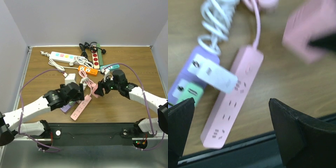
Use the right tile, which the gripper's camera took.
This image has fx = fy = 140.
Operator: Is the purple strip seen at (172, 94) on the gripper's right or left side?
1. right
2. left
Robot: 2
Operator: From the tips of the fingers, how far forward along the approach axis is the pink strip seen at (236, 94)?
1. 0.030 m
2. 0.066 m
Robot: 2
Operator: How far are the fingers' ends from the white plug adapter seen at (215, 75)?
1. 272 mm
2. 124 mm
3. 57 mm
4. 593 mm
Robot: 3
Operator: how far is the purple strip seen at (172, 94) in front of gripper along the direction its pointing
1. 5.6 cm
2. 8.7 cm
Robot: 1
